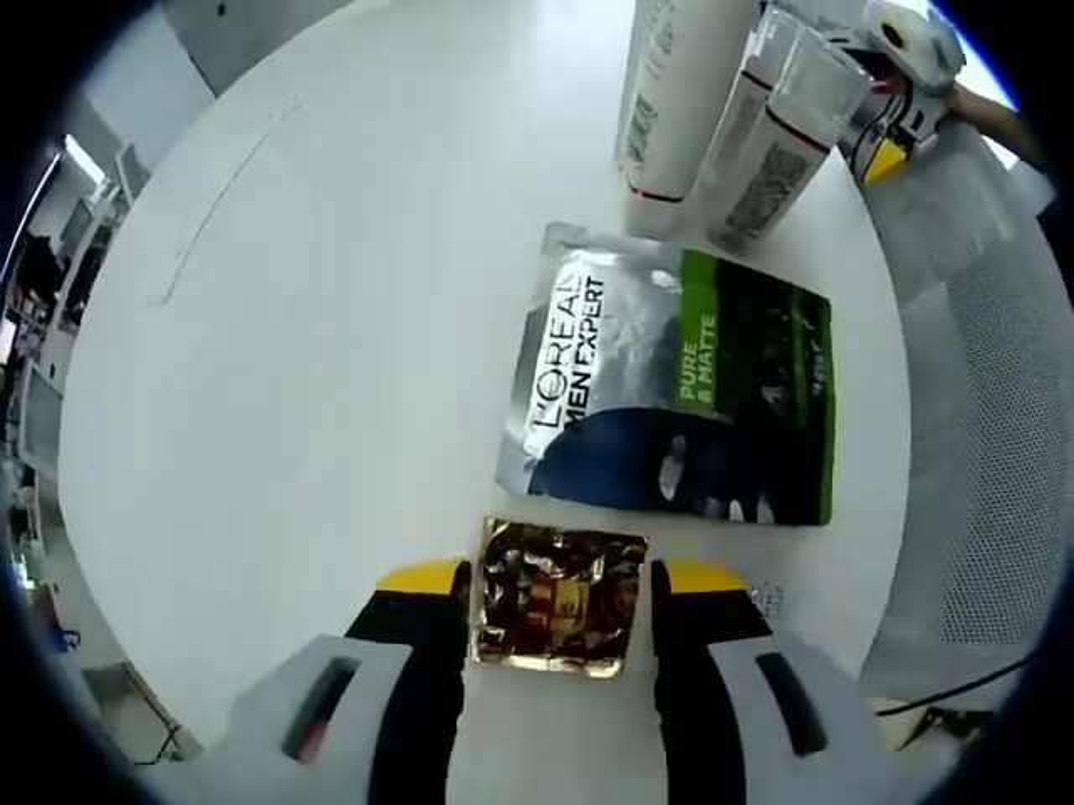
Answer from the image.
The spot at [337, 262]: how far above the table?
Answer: 0.0cm
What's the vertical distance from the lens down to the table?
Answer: 13.5cm
